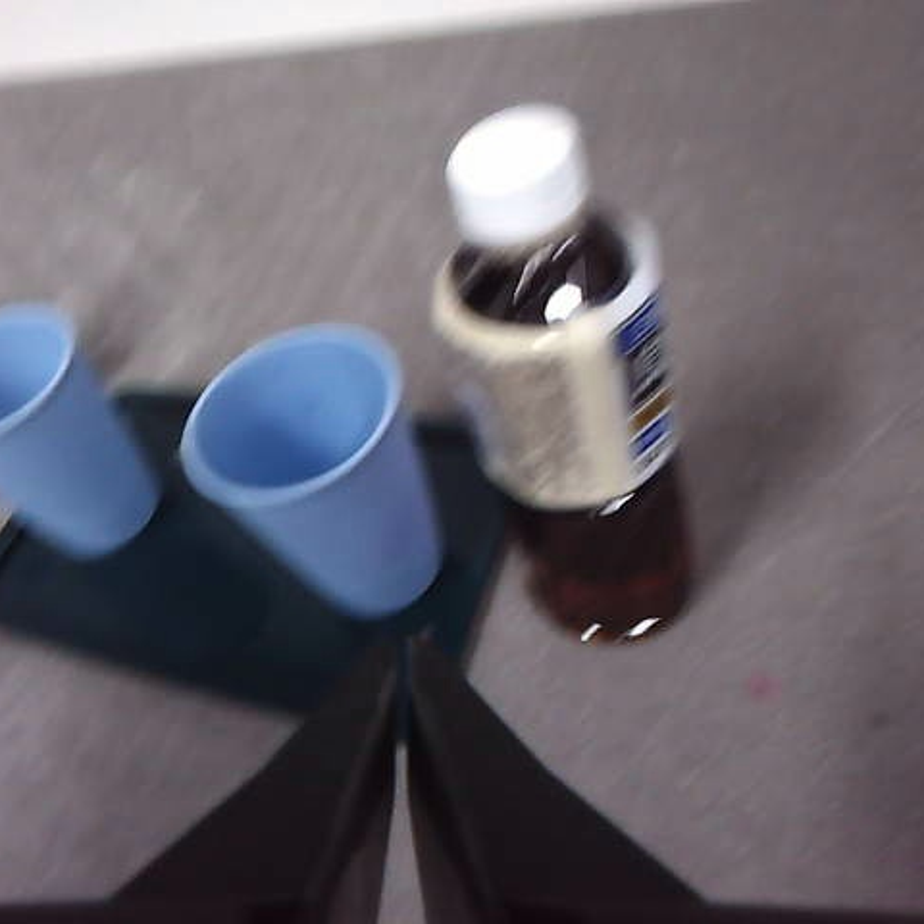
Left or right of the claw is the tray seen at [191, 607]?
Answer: Going by the photo, left.
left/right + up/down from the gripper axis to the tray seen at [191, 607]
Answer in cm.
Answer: Move 9.6 centimeters to the left and 14.0 centimeters down.
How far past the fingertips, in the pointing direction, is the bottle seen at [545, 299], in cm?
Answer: About 10.9 centimeters.
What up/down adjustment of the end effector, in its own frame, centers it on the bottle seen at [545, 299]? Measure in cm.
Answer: You'd move 3.2 centimeters up.
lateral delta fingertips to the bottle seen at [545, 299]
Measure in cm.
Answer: About 3.6 centimeters to the right, I think.
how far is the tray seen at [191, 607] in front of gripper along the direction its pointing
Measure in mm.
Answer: About 250 millimeters.
